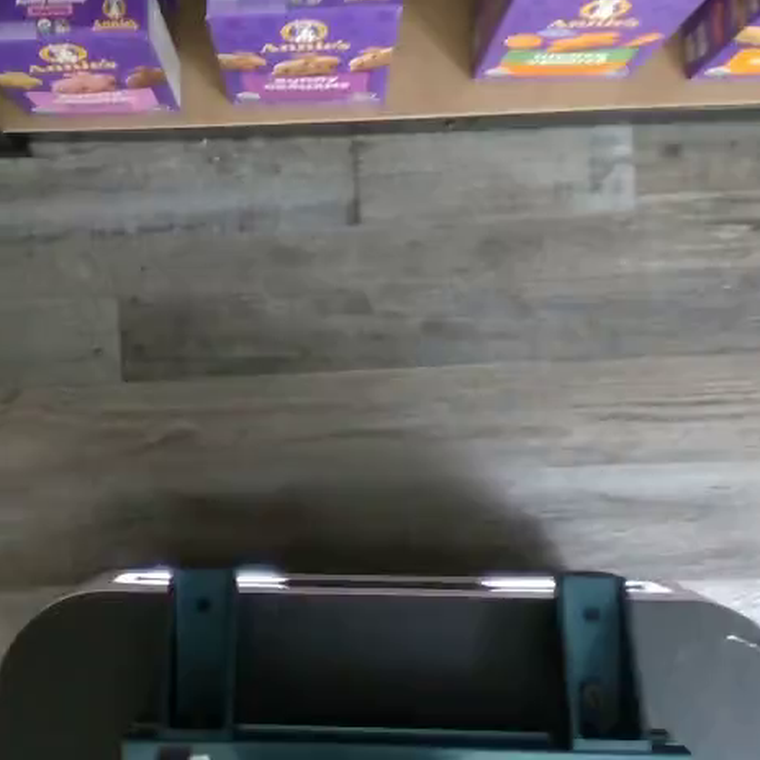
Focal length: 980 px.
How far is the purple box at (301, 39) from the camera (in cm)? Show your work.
True size ~ 13.7 cm
Edges: (213, 39), (395, 39)
Size in the image = 395 - 213 = 182 px
Distance = focal length * true size / size in the image = 980 * 13.7 / 182 = 73.8 cm
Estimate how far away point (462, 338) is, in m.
0.951
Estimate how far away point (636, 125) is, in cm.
95.8
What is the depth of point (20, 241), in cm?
97.9
